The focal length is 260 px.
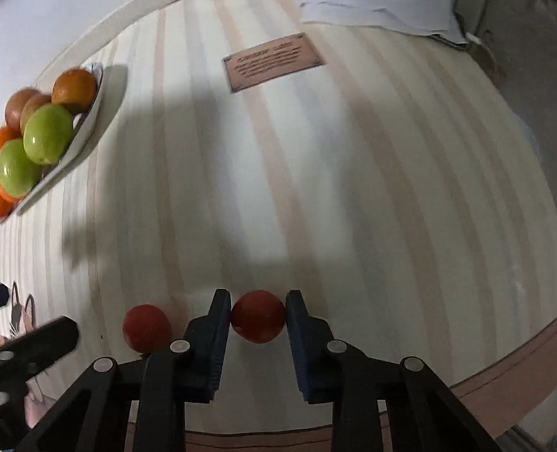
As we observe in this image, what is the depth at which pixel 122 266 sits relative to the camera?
16.7 cm

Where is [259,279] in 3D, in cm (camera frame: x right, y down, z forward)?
(-1.1, 3.0, 14.5)

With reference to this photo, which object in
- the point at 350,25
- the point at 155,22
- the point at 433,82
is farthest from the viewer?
the point at 155,22

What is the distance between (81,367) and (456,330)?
0.296m

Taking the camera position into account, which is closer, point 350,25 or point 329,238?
point 329,238

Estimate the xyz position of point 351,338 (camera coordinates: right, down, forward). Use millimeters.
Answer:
(41, 61, 129)

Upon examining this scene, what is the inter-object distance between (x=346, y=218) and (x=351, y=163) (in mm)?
34

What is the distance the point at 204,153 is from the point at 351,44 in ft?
0.490

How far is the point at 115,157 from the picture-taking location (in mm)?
191

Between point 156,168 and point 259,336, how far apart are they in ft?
0.466

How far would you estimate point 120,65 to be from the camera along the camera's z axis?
22.9 cm

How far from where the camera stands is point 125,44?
9.52 inches

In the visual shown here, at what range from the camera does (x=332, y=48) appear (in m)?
0.169

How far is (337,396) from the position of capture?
62mm

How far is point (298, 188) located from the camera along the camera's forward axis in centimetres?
15.2

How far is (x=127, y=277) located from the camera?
164 millimetres

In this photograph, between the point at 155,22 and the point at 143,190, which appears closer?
the point at 143,190
